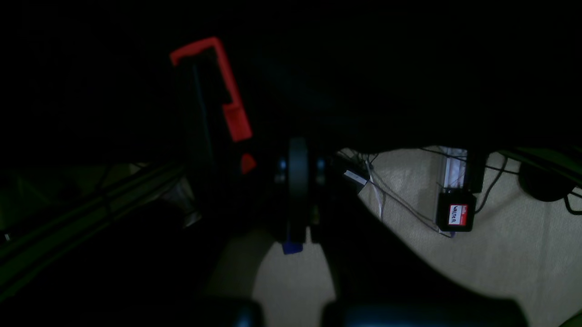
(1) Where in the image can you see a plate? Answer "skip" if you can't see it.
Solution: skip
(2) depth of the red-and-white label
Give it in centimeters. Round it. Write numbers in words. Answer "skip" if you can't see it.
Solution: Ninety centimetres
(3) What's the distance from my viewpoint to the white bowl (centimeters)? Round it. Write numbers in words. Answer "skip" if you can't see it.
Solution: skip
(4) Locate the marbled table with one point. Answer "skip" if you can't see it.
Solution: skip
